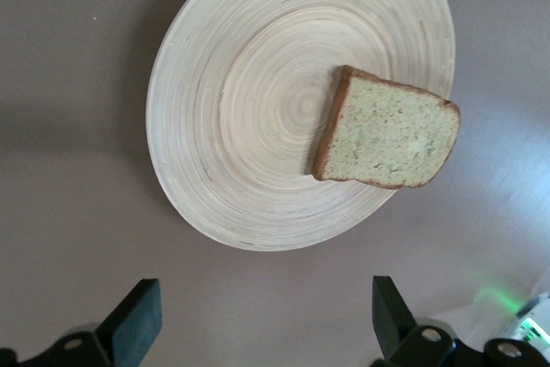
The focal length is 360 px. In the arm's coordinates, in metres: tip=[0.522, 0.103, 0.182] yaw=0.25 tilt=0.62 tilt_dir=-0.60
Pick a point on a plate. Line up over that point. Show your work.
Plate: pixel (313, 0)
Going straight down, the gripper lands at: (192, 136)
Offset right in the picture ≈ 0.113 m
Offset up in the picture ≈ 0.092 m
Picture right, in the arm's axes = (cos(yaw), sin(yaw)) = (cos(0.25), sin(0.25)) = (0.969, 0.247)
Picture up, in the arm's axes = (-sin(yaw), cos(yaw)) = (-0.247, 0.969)
Move = offset right × picture right + offset up × picture up = 0.113 × (0.969, 0.247) + 0.092 × (-0.247, 0.969) = (0.087, 0.117) m
Target = tip + move = (0.522, 0.103) + (0.087, 0.117) = (0.609, 0.220) m
Length of the move = √(0.087² + 0.117²) = 0.146 m
Already lined up (within 0.02 m)? 0.146 ≥ 0.02, so no
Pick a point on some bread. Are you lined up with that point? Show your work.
Bread: pixel (390, 135)
Going straight down, the gripper lands at: (192, 136)
Offset right in the picture ≈ 0.189 m
Offset up in the picture ≈ -0.039 m
Picture right, in the arm's axes = (cos(yaw), sin(yaw)) = (cos(0.25), sin(0.25)) = (0.969, 0.247)
Picture up, in the arm's axes = (-sin(yaw), cos(yaw)) = (-0.247, 0.969)
Move = offset right × picture right + offset up × picture up = 0.189 × (0.969, 0.247) + (-0.039) × (-0.247, 0.969) = (0.193, 0.009) m
Target = tip + move = (0.522, 0.103) + (0.193, 0.009) = (0.715, 0.112) m
Length of the move = √(0.193² + 0.009²) = 0.193 m
Lined up (within 0.02 m)? 0.193 ≥ 0.02, so no
